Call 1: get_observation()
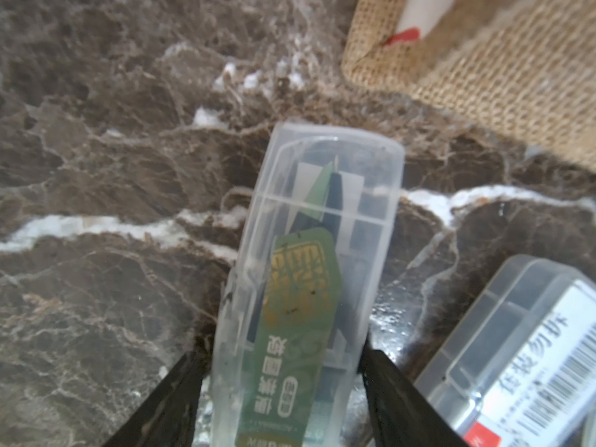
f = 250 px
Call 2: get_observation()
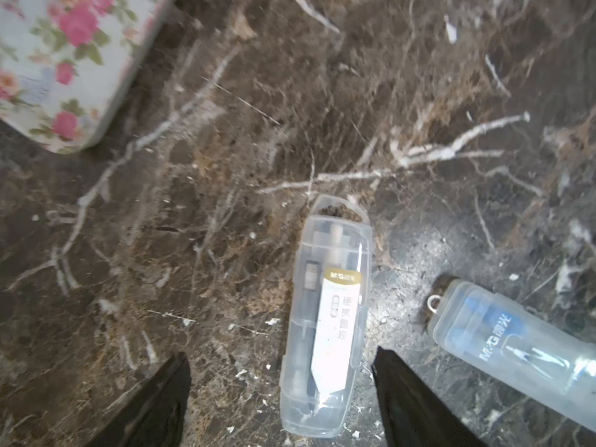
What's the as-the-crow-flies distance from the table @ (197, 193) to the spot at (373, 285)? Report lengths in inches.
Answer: About 5.1 in
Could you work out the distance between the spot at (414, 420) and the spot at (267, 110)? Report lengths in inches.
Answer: About 6.2 in
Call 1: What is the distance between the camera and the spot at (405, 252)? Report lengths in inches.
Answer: About 3.7 in
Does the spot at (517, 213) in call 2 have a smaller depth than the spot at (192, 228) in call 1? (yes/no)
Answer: No
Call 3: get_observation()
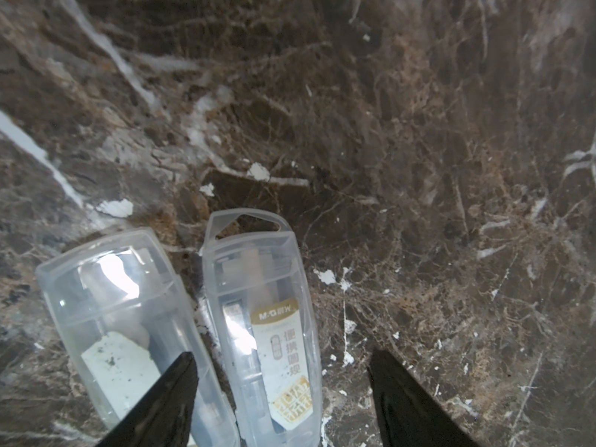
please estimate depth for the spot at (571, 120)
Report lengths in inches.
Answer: About 6.3 in
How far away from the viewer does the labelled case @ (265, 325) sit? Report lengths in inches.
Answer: About 4.3 in
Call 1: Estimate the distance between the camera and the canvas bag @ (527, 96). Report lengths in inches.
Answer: About 2.7 in
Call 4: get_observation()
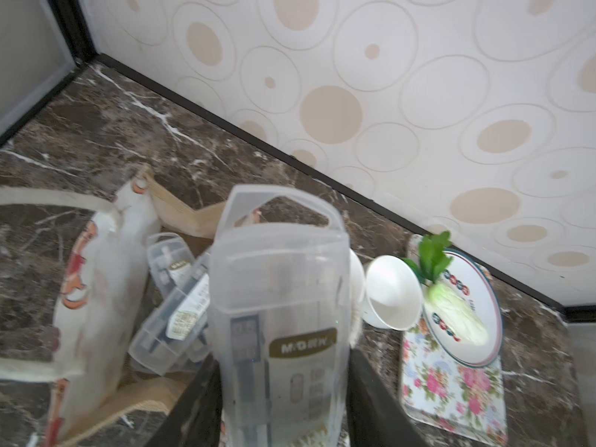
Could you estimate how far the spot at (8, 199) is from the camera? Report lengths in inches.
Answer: About 5.7 in
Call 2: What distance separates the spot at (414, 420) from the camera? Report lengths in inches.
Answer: About 2.9 in
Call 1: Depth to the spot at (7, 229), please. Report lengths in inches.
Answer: About 3.3 in
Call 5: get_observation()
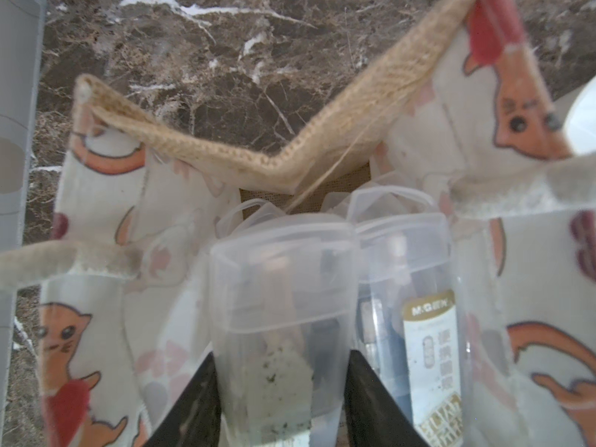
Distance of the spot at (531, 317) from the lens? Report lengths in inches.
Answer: About 2.9 in
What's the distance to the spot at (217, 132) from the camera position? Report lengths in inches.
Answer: About 8.7 in
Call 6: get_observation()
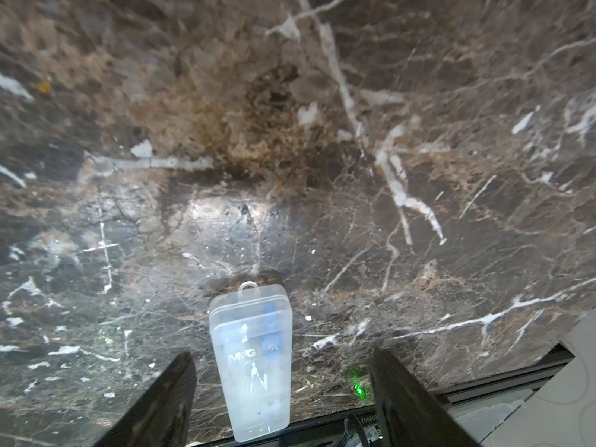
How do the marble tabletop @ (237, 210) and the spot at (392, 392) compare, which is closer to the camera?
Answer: The spot at (392, 392)
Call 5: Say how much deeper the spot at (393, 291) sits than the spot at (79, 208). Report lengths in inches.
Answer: About 0.9 in
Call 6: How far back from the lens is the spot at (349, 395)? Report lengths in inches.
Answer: About 9.1 in
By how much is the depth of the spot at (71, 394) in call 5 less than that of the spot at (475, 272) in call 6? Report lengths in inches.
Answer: 4.3 in
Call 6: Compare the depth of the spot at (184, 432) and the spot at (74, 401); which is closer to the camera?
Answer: The spot at (184, 432)
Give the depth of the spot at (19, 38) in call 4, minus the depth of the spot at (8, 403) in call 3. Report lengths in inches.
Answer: 9.2 in
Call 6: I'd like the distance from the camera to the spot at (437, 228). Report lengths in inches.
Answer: About 6.0 in
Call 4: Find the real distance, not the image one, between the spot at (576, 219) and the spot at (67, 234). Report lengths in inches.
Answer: About 31.2 in
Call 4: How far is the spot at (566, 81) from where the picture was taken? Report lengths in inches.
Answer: About 12.1 in
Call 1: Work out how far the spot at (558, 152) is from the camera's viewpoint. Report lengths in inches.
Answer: About 3.2 in
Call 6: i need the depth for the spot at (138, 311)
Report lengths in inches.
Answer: About 4.6 in
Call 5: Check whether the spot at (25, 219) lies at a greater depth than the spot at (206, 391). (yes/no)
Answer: Yes
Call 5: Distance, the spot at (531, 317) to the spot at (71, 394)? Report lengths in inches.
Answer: About 5.6 in
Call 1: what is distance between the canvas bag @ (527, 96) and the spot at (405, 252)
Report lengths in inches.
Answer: About 2.1 in
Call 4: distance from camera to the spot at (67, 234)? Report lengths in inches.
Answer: About 12.1 in
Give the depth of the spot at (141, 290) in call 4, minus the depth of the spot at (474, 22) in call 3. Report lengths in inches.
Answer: 7.1 in
